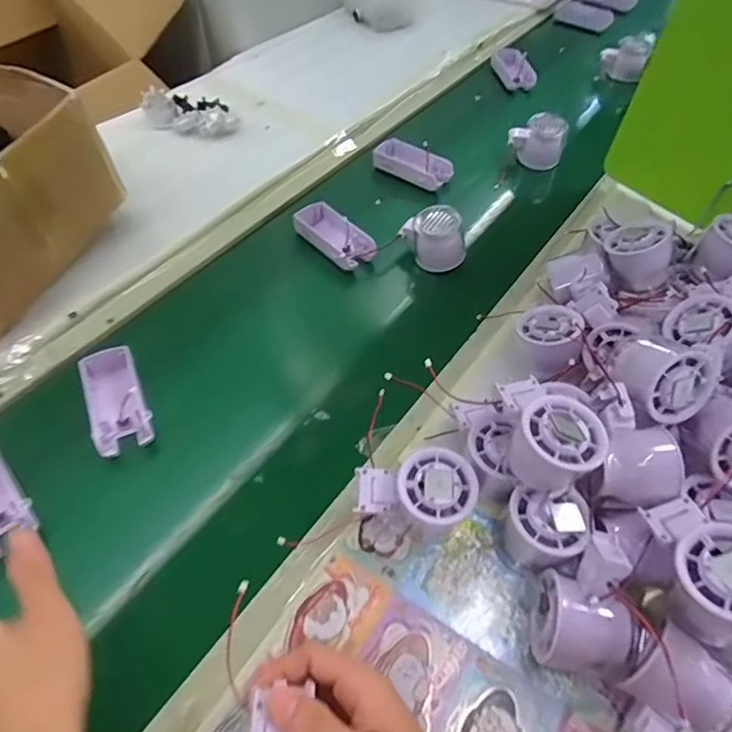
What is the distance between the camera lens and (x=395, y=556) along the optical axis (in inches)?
16.07

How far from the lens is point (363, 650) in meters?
0.37

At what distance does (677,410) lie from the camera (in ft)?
1.31

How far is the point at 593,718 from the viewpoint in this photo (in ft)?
1.15

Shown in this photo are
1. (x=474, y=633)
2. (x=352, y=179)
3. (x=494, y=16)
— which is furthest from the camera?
(x=494, y=16)

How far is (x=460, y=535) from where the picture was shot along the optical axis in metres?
0.42

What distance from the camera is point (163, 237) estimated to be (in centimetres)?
66.5

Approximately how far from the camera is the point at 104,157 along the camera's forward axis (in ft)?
1.91

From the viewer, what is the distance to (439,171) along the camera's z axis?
0.73m

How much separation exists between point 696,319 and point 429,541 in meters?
0.29

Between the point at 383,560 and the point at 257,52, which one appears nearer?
the point at 383,560

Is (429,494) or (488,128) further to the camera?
(488,128)

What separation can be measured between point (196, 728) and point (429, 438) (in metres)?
0.27

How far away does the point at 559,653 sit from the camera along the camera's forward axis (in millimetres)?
344

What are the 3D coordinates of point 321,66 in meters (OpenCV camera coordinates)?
(-0.074, -0.504, 0.892)

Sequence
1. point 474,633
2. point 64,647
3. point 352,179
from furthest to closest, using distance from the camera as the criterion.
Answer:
1. point 352,179
2. point 474,633
3. point 64,647

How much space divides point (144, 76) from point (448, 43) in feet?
1.82

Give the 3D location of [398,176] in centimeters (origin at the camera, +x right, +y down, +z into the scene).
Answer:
(4.4, -26.0, 72.7)

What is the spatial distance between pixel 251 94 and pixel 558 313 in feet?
2.10

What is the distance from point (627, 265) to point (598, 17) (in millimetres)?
839

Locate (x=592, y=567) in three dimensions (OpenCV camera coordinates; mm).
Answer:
(149, 132, 348)

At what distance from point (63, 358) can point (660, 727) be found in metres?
0.57
